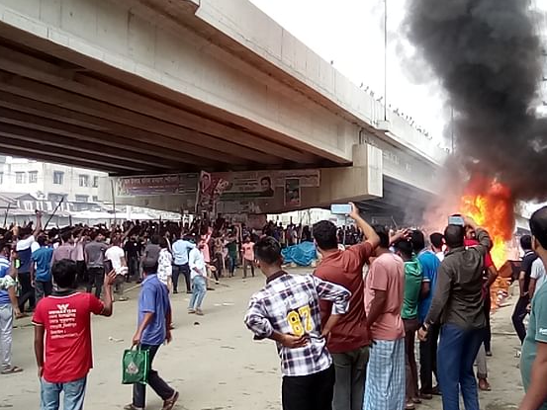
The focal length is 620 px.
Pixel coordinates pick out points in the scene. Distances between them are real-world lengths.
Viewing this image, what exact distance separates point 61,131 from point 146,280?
46.7 feet

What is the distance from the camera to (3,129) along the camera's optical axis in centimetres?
1861

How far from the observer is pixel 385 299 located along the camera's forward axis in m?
4.80

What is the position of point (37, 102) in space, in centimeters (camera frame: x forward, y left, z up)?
(1537, 589, 257)

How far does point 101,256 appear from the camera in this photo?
13.7 m

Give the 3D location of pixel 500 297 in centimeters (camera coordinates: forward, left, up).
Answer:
(1501, -552, -226)

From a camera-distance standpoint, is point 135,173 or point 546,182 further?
point 135,173

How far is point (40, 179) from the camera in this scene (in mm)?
64016

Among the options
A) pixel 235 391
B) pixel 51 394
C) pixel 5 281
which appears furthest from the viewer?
pixel 235 391

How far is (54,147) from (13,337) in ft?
46.4

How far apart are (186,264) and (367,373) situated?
9863 millimetres

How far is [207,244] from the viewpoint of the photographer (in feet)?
59.6

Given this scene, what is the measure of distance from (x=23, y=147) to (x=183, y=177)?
8.45 metres

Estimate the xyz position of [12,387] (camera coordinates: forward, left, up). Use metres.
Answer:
(7.12, 3.02, -2.11)

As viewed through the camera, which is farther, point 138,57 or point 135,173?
point 135,173

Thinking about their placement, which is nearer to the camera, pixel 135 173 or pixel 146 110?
pixel 146 110

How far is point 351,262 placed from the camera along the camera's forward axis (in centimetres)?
444

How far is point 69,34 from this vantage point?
1048cm

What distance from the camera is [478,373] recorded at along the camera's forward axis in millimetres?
6914

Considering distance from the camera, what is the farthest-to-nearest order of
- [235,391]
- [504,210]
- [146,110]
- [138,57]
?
1. [504,210]
2. [146,110]
3. [138,57]
4. [235,391]

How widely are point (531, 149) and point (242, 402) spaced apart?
16.2 metres

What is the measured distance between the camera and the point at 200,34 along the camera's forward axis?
13732mm

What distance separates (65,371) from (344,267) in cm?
209
